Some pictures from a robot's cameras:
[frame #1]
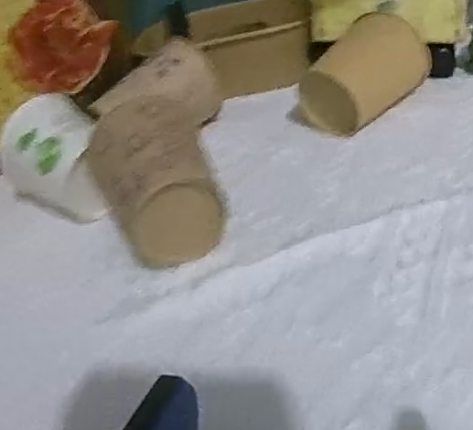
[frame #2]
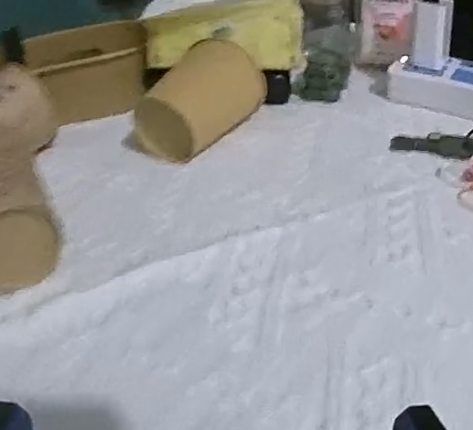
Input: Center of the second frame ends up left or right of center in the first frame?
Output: Right
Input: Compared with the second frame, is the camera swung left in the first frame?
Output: Yes
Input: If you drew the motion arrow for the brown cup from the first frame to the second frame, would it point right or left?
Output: Left
